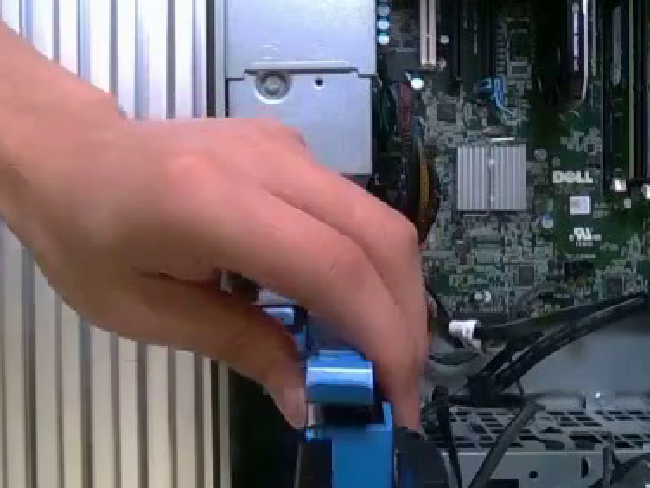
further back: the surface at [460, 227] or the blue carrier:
the surface at [460, 227]
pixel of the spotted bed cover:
can't see any spotted bed cover
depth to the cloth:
not in frame
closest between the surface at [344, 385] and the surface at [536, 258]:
the surface at [344, 385]
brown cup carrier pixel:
no brown cup carrier visible
